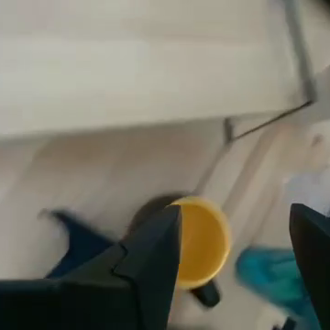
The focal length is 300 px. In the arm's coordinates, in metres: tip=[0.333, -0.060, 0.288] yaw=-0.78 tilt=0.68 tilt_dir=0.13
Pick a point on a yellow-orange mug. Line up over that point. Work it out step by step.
Yellow-orange mug: at (200, 240)
Spot straight below the gripper: (114, 219)
Error right in the image ≈ 0.078 m
Error up in the image ≈ -0.022 m
Image right, in the arm's axes = (cos(yaw), sin(yaw)) = (cos(-0.78), sin(-0.78)) = (0.711, -0.703)
Image up, in the arm's axes = (-sin(yaw), cos(yaw)) = (0.703, 0.711)
Move = error right × image right + error up × image up = 0.078 × (0.711, -0.703) + (-0.022) × (0.703, 0.711) = (0.040, -0.070) m
Target = tip + move = (0.333, -0.060) + (0.040, -0.070) = (0.373, -0.130) m
Distance to move = √(0.040² + (-0.070)²) = 0.081 m
Lined up already (within 0.02 m)? 0.081 ≥ 0.02, so no
